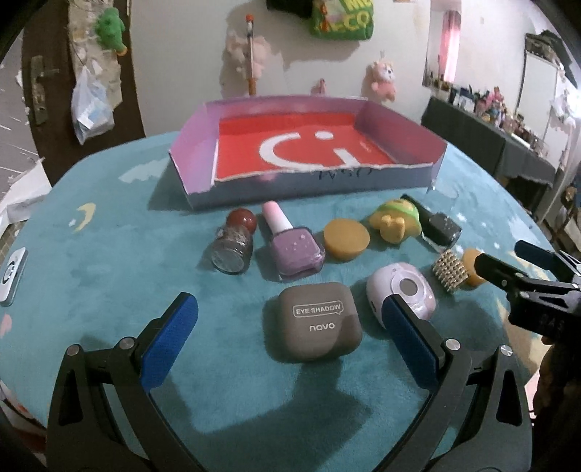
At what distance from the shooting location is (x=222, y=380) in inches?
4.21

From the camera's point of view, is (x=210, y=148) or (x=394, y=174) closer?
(x=394, y=174)

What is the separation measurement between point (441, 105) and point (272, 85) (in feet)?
3.453

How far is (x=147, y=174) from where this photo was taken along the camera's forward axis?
0.277 metres

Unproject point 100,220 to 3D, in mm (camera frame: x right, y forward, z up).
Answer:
(-234, 205, 14)

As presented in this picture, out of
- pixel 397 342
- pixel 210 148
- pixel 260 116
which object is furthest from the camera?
pixel 260 116

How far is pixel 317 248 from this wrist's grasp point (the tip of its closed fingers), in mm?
43

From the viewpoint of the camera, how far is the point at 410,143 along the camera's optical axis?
0.956 ft

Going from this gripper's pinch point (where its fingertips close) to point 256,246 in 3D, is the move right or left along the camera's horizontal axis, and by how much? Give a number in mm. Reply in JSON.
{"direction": "left", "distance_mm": 26}

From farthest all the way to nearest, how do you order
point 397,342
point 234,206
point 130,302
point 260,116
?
point 260,116, point 234,206, point 130,302, point 397,342

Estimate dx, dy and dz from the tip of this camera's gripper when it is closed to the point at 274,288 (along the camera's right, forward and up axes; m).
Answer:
(-0.010, 0.025, -0.005)

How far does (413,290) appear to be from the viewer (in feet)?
0.417

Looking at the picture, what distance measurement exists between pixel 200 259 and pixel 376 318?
0.141 m

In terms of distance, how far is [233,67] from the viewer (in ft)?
3.043

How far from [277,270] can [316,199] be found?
100 mm

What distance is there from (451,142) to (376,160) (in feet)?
3.839

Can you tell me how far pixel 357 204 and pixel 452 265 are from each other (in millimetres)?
117

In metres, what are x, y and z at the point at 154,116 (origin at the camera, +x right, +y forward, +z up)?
(-0.794, 1.028, 0.685)

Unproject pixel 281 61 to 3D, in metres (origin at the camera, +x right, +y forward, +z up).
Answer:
(-0.037, 0.935, 0.897)

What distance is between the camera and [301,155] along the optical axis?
306mm

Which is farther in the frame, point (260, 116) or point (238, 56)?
point (238, 56)

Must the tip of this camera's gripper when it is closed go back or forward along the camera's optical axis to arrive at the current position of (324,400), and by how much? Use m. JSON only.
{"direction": "back", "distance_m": 0.030}

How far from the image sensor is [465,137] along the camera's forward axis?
877mm

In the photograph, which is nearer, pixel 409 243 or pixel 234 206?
pixel 409 243

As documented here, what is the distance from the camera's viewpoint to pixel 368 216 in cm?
21.3

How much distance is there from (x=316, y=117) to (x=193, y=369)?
16.14 inches

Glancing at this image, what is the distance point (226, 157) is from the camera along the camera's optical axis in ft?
0.980
